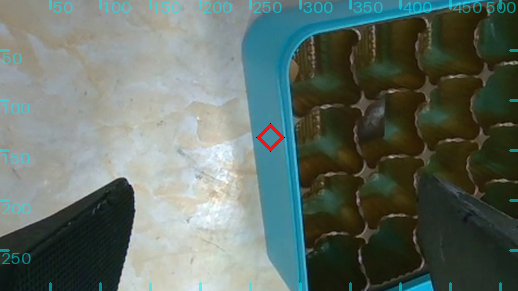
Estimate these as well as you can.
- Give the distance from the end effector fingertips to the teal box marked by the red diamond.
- 12.4cm
